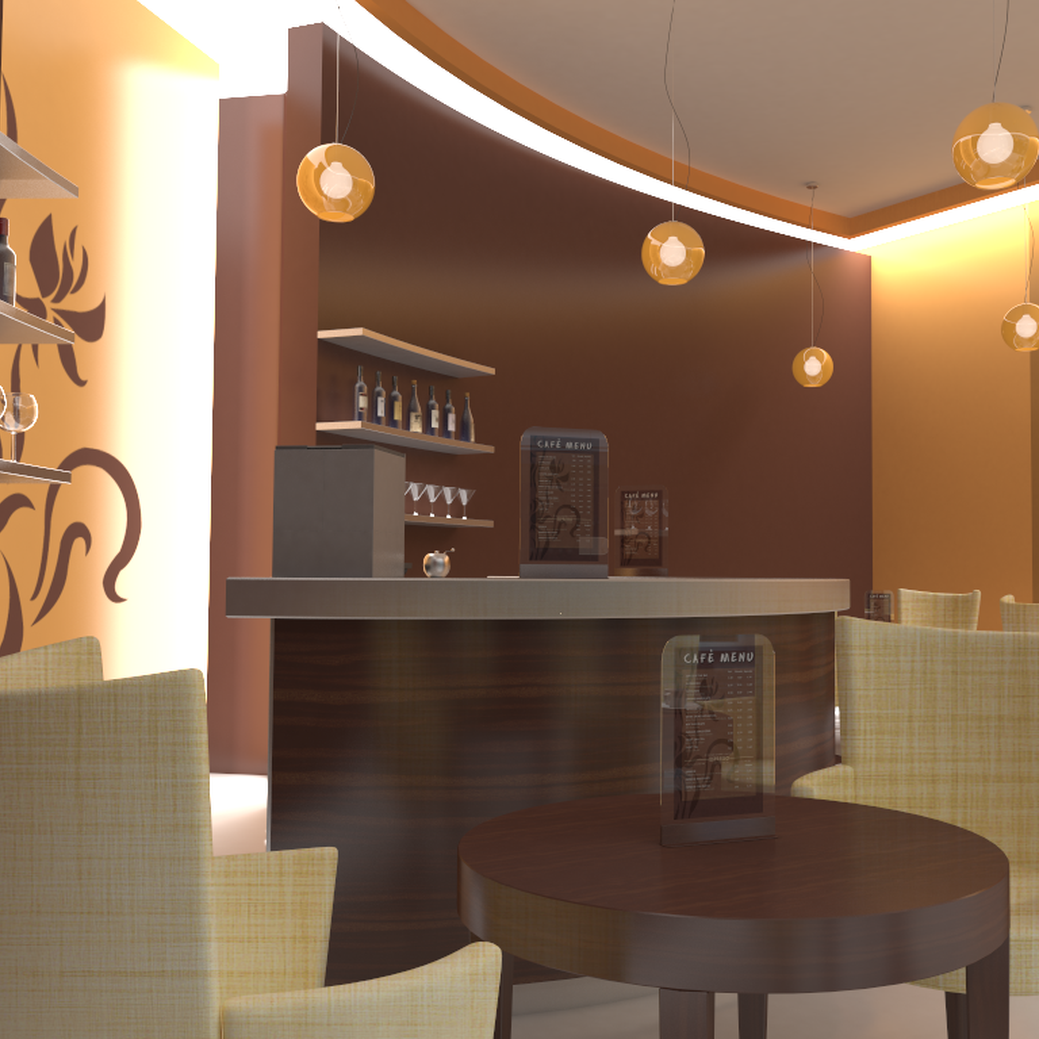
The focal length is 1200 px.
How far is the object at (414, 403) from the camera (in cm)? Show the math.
Edges: (413, 379), (416, 433)
Physical span ≈ 28.4 cm
Span in the image = √((416 − 413)² + (433 − 379)²) = 54 px
Depth = focal length × physical span ÷ span in the image = 1200 × 28.4 ÷ 54 = 631.1 cm
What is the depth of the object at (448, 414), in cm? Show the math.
Edges: (449, 391), (449, 439)
Physical span ≈ 26.7 cm
Span in the image = 439 − 391 = 48 px
Depth = focal length × physical span ÷ span in the image = 1200 × 26.7 ÷ 48 = 667.5 cm
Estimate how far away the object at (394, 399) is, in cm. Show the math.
Edges: (394, 376), (397, 429)
Physical span ≈ 27.3 cm
Span in the image = √((397 − 394)² + (429 − 376)²) = 53 px
Depth = focal length × physical span ÷ span in the image = 1200 × 27.3 ÷ 53 = 618.1 cm
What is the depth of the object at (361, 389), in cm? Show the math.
Edges: (361, 365), (360, 421)
Physical span ≈ 27.3 cm
Span in the image = √((361 − 360)² + (421 − 365)²) = 56 px
Depth = focal length × physical span ÷ span in the image = 1200 × 27.3 ÷ 56 = 585.0 cm
